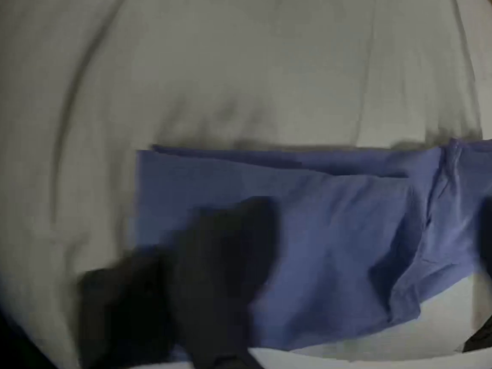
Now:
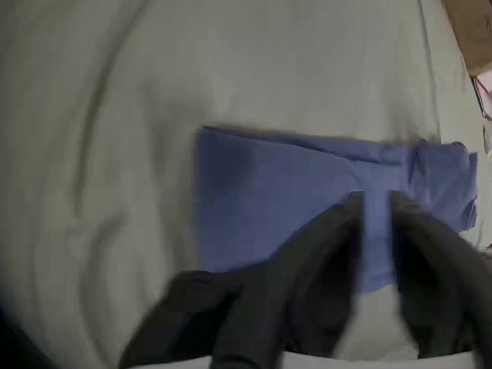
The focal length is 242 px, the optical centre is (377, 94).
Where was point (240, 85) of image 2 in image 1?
[206, 98]
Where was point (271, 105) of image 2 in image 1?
[243, 117]
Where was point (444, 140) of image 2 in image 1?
[485, 135]
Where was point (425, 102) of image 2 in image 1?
[460, 92]
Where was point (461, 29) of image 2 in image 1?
out of view
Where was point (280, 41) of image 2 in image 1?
[257, 43]
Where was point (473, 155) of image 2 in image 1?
out of view
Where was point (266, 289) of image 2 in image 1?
on the gripper
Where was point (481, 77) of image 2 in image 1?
out of view
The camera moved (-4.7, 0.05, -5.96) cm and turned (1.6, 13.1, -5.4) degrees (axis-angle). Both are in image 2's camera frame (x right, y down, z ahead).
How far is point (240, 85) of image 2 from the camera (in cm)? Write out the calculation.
Match in image 1: (206, 98)
Lens distortion: too large to triangulate
Depth by eye: about 18.1 cm
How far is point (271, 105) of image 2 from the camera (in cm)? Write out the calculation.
Match in image 1: (243, 117)
Lens distortion: too large to triangulate
Depth by eye: about 19.9 cm
